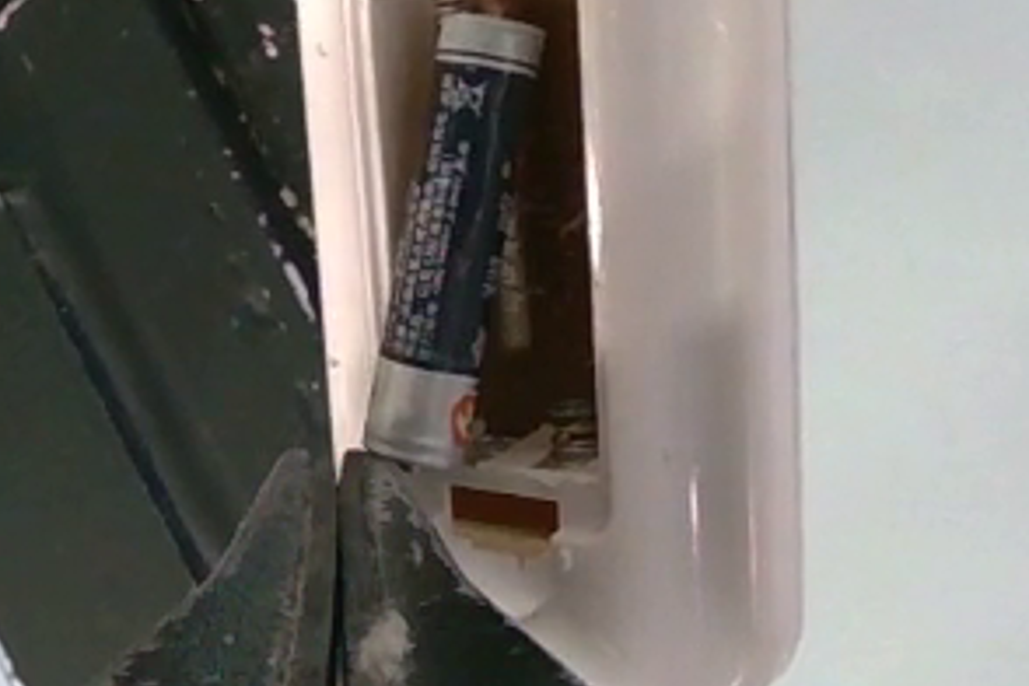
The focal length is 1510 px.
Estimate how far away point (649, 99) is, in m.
0.13
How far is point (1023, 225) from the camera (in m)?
0.32
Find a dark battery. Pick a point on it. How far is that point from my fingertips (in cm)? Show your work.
Where the fingertips would meet: at (342, 484), depth: about 14.9 cm
Dark battery: at (425, 400), depth: about 14.5 cm
Ahead = object depth - fingertip depth = 14.5 - 14.9 = -0.4 cm
Right of the fingertips: about 0.8 cm
Down from the fingertips: about -0.8 cm
Straight-line distance = sqrt(ahead^2 + right^2 + down^2) = sqrt((-0.4)^2 + 0.8^2 + (-0.8)^2) = 1.2 cm
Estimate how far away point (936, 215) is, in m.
0.33
